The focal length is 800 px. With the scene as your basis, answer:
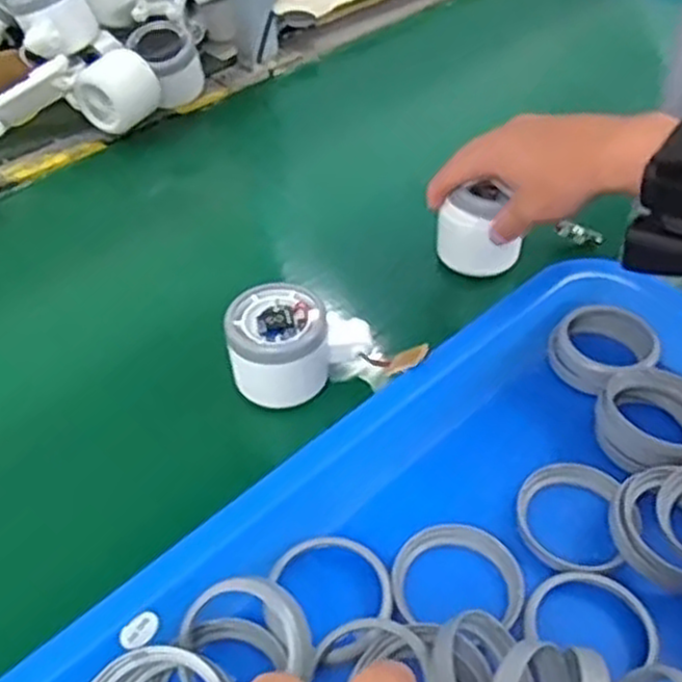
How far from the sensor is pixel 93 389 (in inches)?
29.10

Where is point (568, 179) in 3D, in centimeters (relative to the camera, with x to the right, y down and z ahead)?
(12.6, -9.0, 43.7)

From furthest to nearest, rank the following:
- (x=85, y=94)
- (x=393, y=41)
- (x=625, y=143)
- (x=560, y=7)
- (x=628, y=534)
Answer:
1. (x=560, y=7)
2. (x=393, y=41)
3. (x=85, y=94)
4. (x=625, y=143)
5. (x=628, y=534)

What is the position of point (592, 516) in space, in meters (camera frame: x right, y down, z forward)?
(0.128, 0.089, 0.404)

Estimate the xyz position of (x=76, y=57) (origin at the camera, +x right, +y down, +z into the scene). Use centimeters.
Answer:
(-23.3, -25.0, 70.4)

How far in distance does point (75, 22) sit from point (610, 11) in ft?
2.465

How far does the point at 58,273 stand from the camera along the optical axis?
70.0cm

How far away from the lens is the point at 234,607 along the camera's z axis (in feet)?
1.170

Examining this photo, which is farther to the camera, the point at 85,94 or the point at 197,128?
the point at 197,128

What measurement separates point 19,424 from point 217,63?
394 mm

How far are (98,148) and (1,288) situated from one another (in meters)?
0.145

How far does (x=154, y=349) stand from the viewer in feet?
2.451

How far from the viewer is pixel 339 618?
14.19 inches

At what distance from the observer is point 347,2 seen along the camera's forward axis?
2.762ft

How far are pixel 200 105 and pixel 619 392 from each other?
0.487 metres

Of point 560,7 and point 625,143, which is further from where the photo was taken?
point 560,7

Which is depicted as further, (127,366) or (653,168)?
(127,366)

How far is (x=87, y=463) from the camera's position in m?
0.748

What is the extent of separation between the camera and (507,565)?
37.4 cm

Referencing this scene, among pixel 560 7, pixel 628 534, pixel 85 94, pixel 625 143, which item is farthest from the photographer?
pixel 560 7

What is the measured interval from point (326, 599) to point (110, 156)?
18.51 inches

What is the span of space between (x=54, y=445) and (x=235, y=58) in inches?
16.15

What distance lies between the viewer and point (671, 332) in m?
0.466
